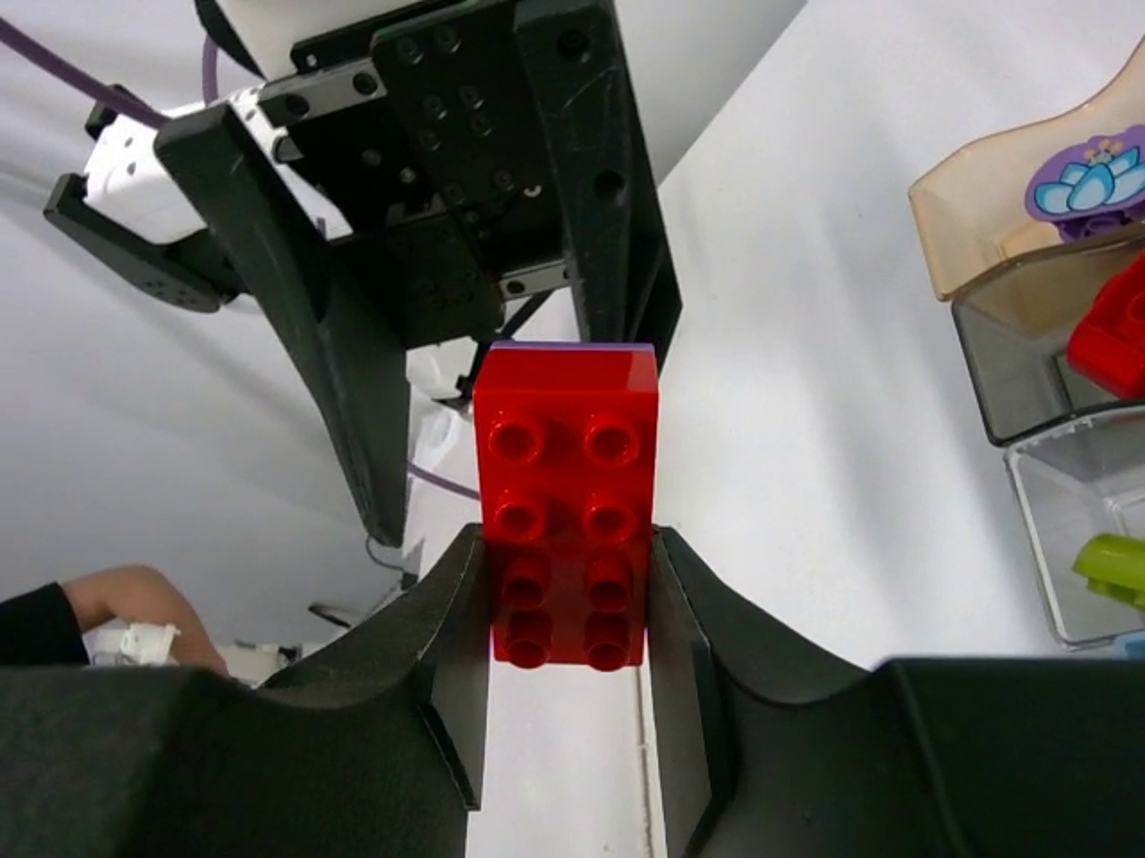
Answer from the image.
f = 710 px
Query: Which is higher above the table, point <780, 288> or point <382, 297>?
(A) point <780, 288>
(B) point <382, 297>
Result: (B)
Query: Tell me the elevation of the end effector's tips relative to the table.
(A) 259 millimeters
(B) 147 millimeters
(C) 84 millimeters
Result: (A)
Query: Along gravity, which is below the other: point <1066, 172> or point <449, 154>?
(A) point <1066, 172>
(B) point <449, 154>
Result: (A)
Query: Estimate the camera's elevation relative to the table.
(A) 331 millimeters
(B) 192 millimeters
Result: (A)
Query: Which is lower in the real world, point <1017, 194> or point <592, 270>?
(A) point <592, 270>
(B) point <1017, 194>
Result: (B)
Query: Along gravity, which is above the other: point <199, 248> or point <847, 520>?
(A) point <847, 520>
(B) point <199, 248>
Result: (B)
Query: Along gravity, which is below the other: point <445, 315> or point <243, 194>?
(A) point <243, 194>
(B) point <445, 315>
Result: (B)
